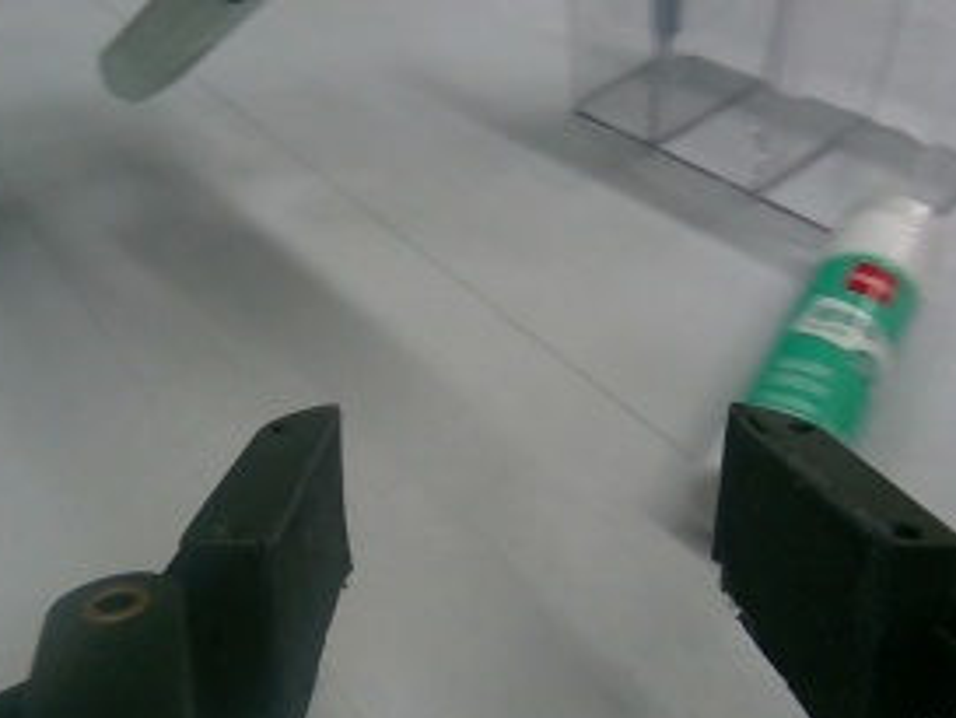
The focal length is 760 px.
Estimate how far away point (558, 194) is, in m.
0.247
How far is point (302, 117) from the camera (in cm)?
30.3
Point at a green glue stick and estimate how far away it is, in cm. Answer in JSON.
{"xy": [828, 362], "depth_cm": 15.6}
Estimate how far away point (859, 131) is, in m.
0.197
